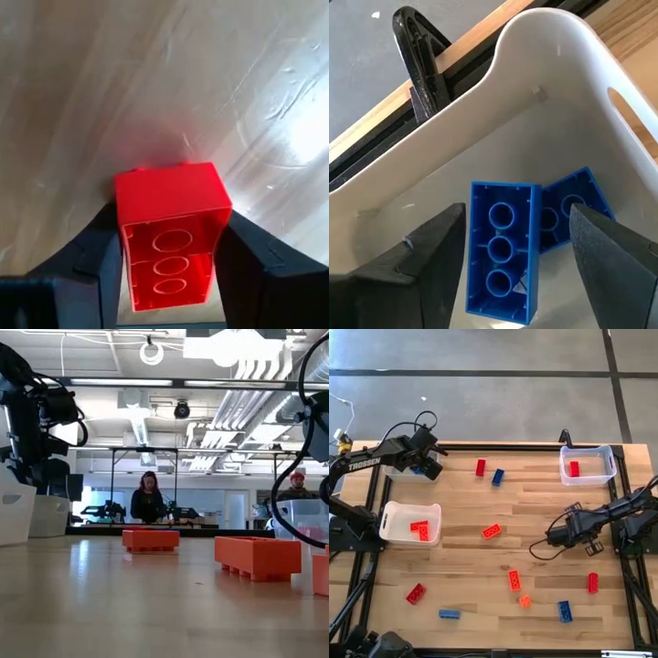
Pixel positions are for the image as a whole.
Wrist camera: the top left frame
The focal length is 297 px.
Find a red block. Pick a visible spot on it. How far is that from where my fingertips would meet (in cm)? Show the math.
Where the fingertips would meet: at (165, 215), depth ~ 10.9 cm
Red block: at (169, 228), depth ~ 8.3 cm
Ahead = object depth - fingertip depth = 8.3 - 10.9 = -2.6 cm
Right of the fingertips ~ -0.1 cm
Down from the fingertips ~ -0.1 cm
Straight-line distance = sqrt(ahead**2 + right**2 + down**2) = sqrt((-2.6)**2 + (-0.1)**2 + (-0.1)**2) = 2.6 cm
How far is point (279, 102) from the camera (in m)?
0.096
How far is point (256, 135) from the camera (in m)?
0.104
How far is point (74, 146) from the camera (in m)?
0.091
